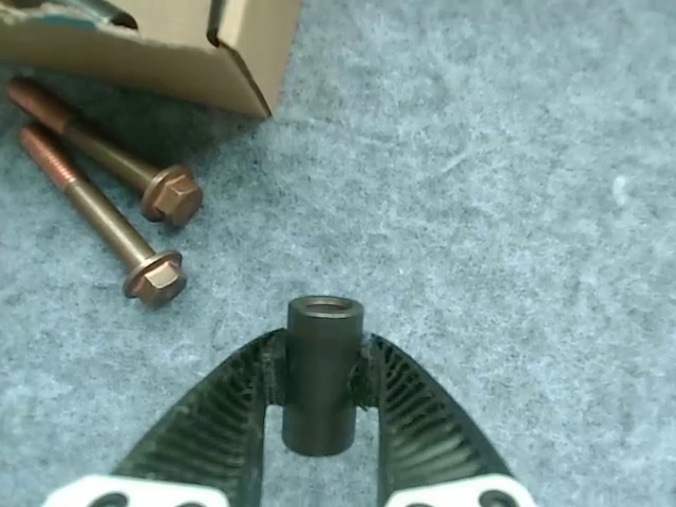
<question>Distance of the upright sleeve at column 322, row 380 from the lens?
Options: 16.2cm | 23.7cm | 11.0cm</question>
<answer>11.0cm</answer>
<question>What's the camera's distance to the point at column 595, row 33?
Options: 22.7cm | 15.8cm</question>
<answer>15.8cm</answer>
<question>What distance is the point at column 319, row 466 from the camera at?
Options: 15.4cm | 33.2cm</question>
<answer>15.4cm</answer>
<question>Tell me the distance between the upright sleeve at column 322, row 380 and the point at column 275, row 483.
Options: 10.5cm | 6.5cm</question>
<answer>6.5cm</answer>
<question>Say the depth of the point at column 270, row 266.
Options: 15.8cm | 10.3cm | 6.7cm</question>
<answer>15.8cm</answer>
